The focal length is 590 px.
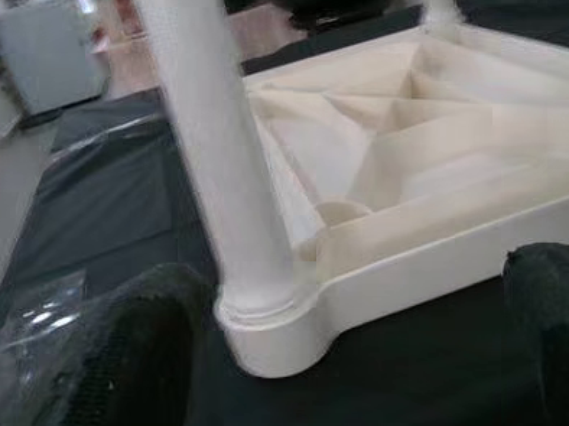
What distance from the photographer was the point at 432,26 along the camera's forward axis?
55.6 cm

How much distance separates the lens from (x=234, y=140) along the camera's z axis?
0.783ft

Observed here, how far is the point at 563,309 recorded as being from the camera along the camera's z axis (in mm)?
78

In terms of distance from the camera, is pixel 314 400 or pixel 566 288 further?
pixel 314 400

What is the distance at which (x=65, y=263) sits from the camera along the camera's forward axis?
48.0 cm

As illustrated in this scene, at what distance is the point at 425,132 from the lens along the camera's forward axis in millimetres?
377

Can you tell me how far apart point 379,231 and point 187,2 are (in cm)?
14.6

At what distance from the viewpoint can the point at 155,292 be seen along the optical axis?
0.286 feet

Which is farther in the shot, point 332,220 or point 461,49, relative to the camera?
point 461,49

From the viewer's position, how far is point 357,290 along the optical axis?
0.282 meters

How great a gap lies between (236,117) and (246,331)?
95 millimetres

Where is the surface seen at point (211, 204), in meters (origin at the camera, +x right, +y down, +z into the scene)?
(-0.030, -0.004, 0.248)

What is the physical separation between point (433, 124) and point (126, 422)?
1.121 feet

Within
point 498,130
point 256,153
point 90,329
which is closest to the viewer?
point 90,329

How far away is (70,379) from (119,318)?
0.040ft

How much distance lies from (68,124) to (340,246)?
0.645 m

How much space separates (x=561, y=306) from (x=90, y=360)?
0.203ft

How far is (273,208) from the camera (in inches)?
10.08

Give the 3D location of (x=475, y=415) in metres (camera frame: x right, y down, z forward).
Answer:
(0.081, 0.085, 0.243)

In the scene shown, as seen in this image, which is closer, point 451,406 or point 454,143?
point 451,406

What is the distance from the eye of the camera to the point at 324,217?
0.330 metres

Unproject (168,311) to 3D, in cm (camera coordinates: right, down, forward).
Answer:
(-1.6, 1.4, 8.4)

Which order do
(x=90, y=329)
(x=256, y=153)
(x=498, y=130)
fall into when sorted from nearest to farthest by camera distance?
(x=90, y=329), (x=256, y=153), (x=498, y=130)
